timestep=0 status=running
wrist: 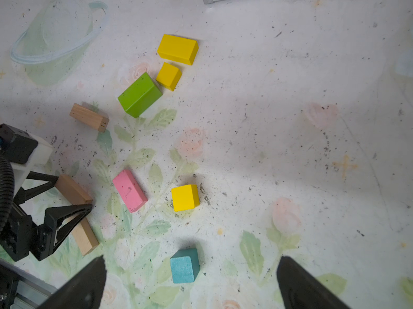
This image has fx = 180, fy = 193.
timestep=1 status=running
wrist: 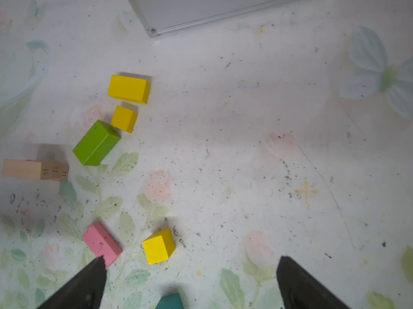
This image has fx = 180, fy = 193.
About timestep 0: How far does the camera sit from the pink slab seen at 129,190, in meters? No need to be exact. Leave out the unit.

0.28

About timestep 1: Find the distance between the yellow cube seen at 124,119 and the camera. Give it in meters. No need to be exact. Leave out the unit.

0.26

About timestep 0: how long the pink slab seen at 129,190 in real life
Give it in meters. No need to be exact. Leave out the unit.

0.06

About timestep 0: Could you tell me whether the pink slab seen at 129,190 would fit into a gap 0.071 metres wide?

yes

